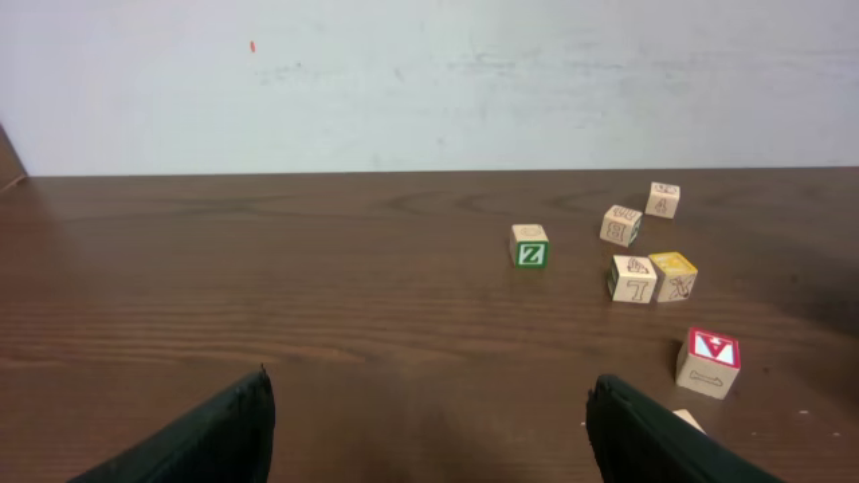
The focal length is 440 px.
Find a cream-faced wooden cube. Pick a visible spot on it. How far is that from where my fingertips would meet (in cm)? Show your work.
Where the fingertips would meet: at (428, 395), depth ≈ 9.5 cm
Cream-faced wooden cube: at (708, 360), depth ≈ 27.9 cm
Ahead = object depth - fingertip depth = 27.9 - 9.5 = 18.4 cm
Right of the fingertips ≈ 17.8 cm
Down from the fingertips ≈ 4.3 cm
Straight-line distance = sqrt(ahead^2 + right^2 + down^2) = sqrt(18.4^2 + 17.8^2 + 4.3^2) = 26.0 cm
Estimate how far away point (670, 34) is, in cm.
52.3
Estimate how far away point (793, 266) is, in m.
0.414
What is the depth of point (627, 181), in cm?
57.6
